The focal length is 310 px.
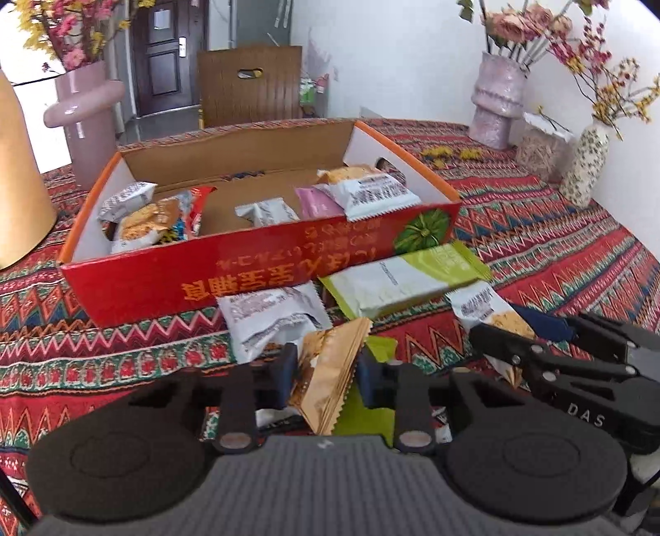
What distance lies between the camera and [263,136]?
14.27 inches

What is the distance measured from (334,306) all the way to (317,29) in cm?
235.6

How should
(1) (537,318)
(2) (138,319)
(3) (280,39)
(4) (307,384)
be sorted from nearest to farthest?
(4) (307,384) → (1) (537,318) → (2) (138,319) → (3) (280,39)

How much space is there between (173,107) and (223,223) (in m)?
4.591

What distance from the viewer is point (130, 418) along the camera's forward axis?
0.190 feet

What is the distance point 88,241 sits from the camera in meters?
0.194

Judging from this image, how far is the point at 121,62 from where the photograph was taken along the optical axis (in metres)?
2.494

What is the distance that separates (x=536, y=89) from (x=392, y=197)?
0.697m

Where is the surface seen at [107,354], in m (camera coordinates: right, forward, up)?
(-0.167, 0.185, -0.061)

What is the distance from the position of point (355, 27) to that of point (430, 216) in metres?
1.676

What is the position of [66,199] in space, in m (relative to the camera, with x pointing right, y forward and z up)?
(-0.417, 0.351, 0.120)

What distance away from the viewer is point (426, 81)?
976mm

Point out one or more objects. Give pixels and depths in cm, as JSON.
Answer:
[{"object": "gold wrapper", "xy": [330, 375], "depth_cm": 12.4}, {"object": "red box", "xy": [255, 264], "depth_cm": 21.2}, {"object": "zigzag patterned cloth", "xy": [536, 247], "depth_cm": 32.4}]

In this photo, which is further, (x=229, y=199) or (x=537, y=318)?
(x=229, y=199)

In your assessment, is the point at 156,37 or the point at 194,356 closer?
the point at 194,356

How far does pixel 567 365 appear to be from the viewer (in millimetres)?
115

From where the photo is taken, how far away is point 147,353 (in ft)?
0.634

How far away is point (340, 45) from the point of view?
4.902 ft
